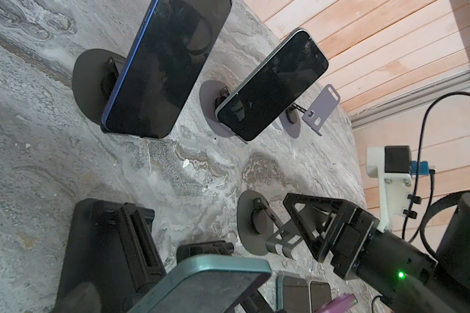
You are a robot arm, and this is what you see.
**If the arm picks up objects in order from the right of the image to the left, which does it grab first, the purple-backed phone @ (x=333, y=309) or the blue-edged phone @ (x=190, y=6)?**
the purple-backed phone

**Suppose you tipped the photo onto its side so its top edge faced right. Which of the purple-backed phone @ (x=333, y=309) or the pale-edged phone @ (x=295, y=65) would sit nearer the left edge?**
the purple-backed phone

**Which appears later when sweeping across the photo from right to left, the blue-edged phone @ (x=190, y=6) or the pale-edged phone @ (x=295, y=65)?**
the blue-edged phone

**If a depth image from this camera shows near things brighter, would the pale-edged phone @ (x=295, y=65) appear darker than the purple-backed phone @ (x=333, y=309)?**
yes

